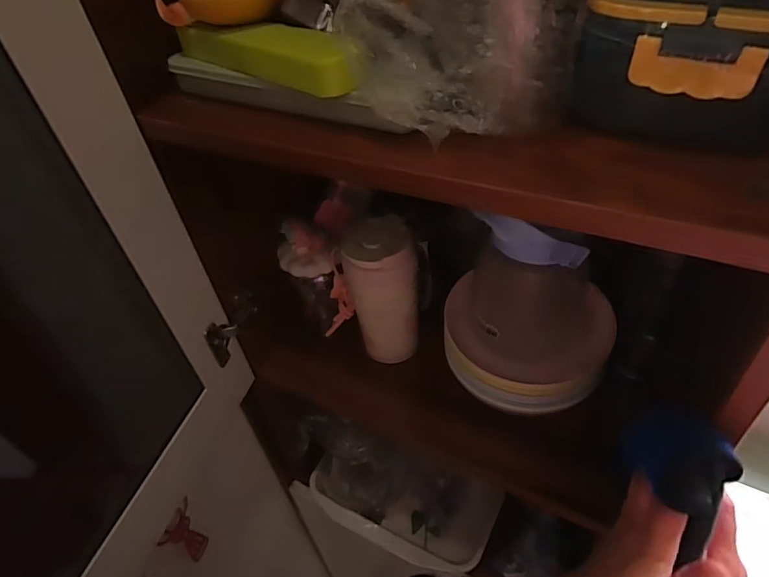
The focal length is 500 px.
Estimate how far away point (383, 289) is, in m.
0.56
